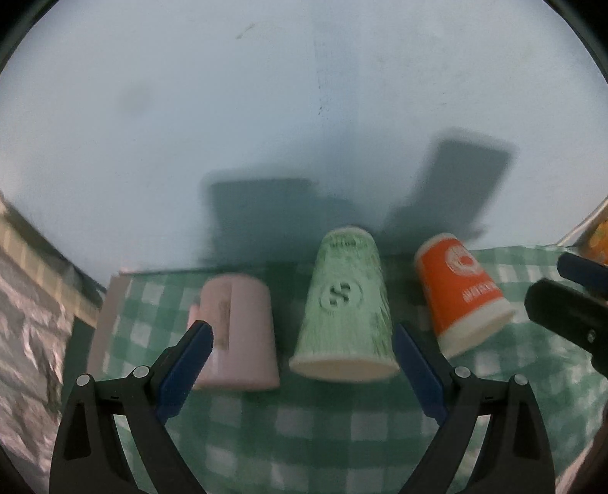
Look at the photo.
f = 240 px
Is the surface at (441, 97) less than 0.048 m out from the lens? (Y/N) N.
Can you see whether the surface at (355, 95) or the surface at (241, 222) is farther from the camera? surface at (241, 222)
Tell me which of the surface at (209, 198) and the surface at (357, 339) sits nearer to the lens. surface at (357, 339)
Could you estimate how far the surface at (246, 404) is from the camera? In meters, please. Digits only. 0.188
Distance from the surface at (355, 95) to the surface at (209, 198)? In meters, please. Digits only. 0.147
Could you tell me how far apart the surface at (246, 404) and the surface at (241, 222) really are? In meters, please. Digits only. 0.180
Is the surface at (465, 90) at less than 0.2 m from the camera? (Y/N) Y.
If you stretched a string from the surface at (465, 90) straight to the surface at (357, 339), how long would it be? In meters, please. Digits only. 0.191
